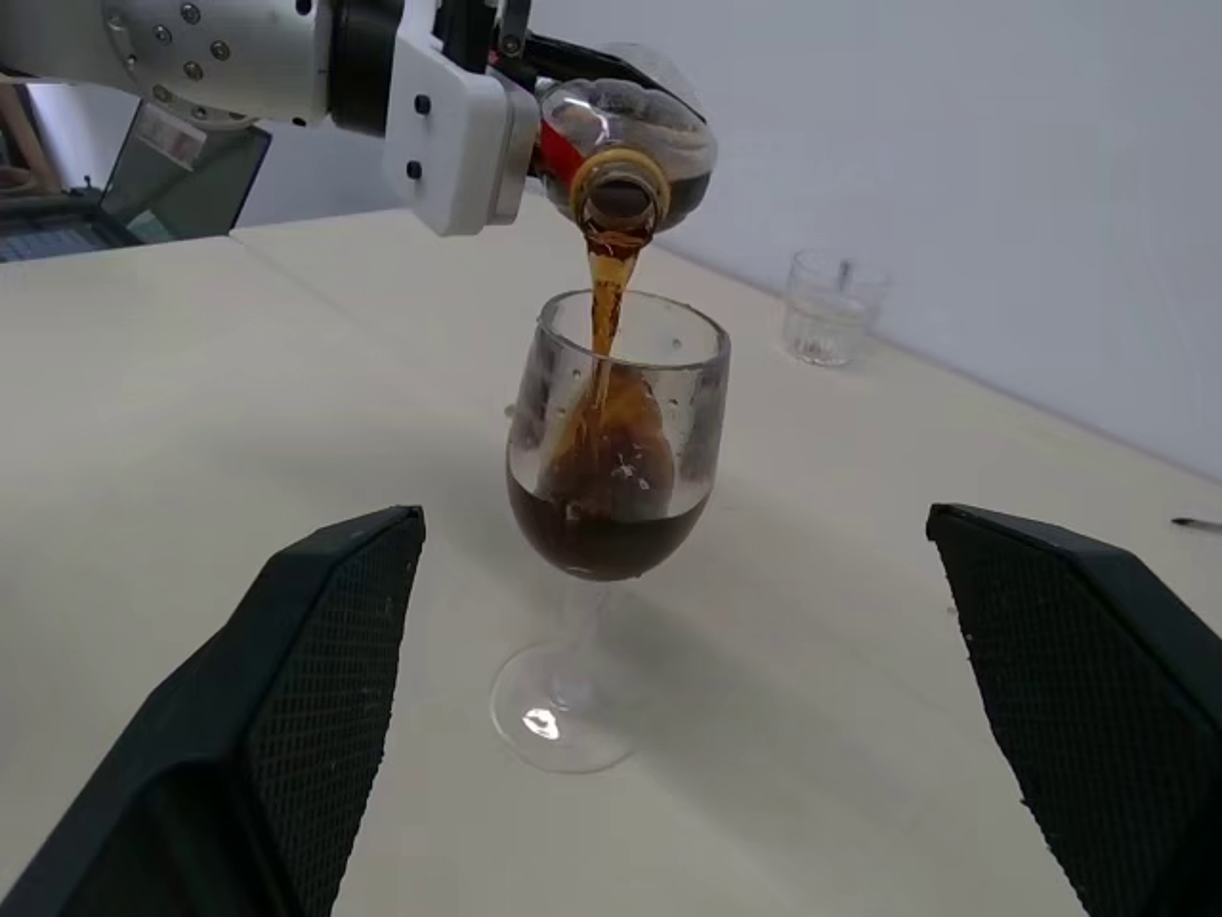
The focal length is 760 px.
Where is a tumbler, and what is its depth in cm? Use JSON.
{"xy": [831, 304], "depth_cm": 58.7}
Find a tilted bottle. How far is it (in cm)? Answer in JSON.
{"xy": [623, 146], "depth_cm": 22.4}
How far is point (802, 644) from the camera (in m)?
0.34
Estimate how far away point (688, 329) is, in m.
0.23
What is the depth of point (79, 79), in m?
0.24
